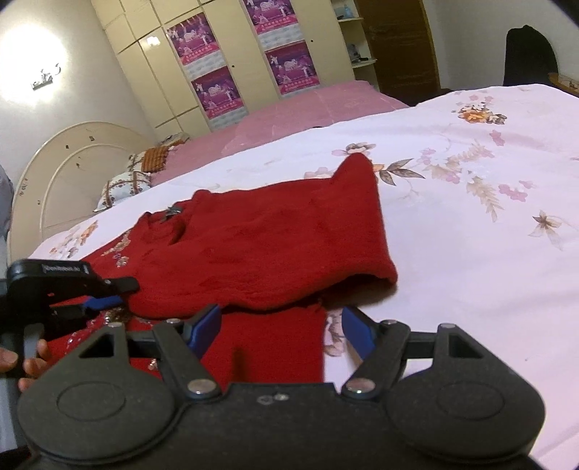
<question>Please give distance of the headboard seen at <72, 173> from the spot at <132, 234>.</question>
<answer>About 1551 mm apart.</answer>
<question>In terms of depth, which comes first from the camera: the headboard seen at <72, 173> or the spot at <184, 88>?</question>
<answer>Pretty sure it's the headboard seen at <72, 173>.</answer>
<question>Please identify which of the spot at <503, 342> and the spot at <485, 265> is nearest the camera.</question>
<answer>That would be the spot at <503, 342>.</answer>
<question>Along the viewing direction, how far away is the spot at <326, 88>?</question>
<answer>Looks like 1661 mm.</answer>
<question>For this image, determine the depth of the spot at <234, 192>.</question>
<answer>Close to 341 mm.</answer>
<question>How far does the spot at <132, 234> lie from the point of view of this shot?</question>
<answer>About 391 mm.</answer>
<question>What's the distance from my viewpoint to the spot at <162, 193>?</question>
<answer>Estimated at 489 mm.</answer>
